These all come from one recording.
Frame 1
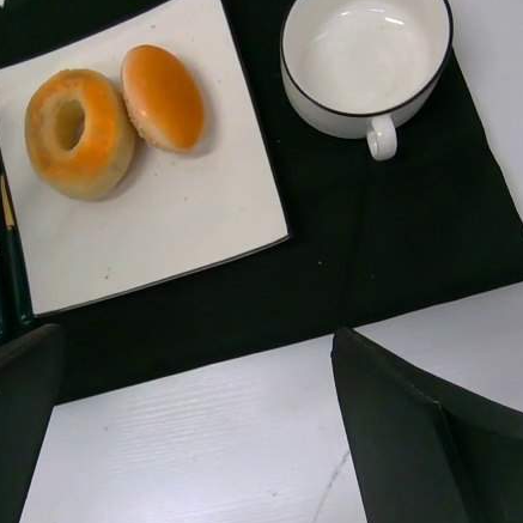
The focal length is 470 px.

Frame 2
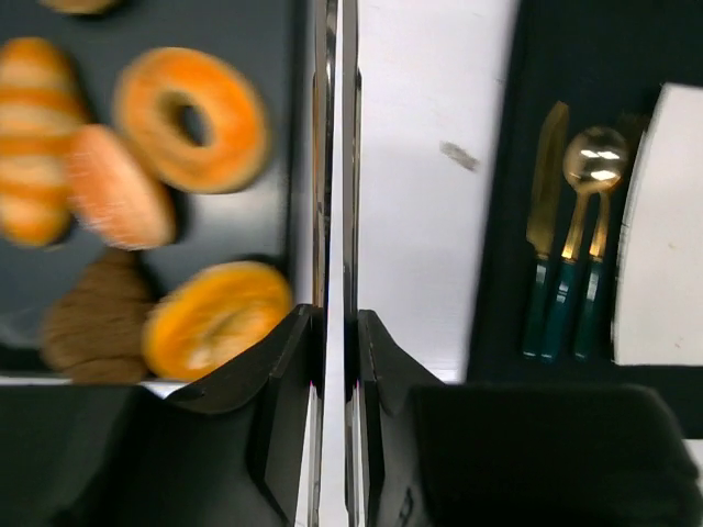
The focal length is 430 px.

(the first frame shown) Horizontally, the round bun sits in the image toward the left.
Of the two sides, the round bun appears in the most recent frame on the left.
